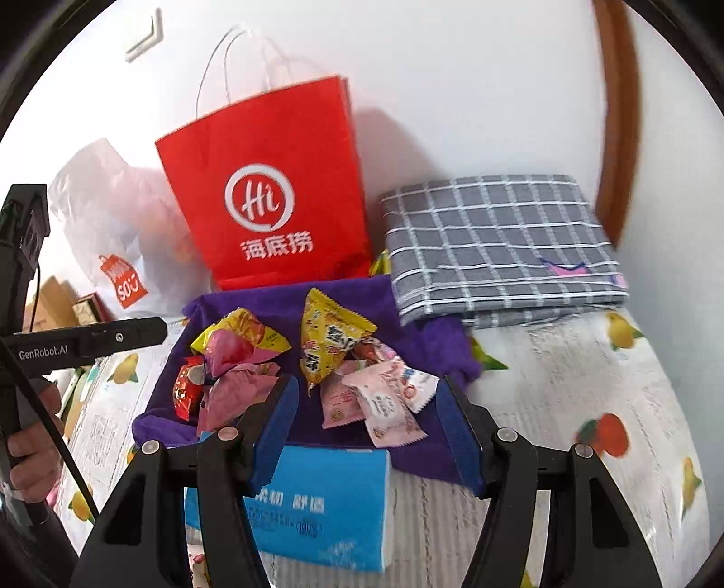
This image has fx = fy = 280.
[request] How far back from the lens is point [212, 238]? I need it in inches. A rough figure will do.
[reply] 12
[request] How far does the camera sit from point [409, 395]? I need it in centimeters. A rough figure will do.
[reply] 24
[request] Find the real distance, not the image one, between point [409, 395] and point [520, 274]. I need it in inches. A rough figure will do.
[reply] 7
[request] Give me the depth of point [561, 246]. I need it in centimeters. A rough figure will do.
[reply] 32
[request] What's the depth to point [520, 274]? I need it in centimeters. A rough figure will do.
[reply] 29
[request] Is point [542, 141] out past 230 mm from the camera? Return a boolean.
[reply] true
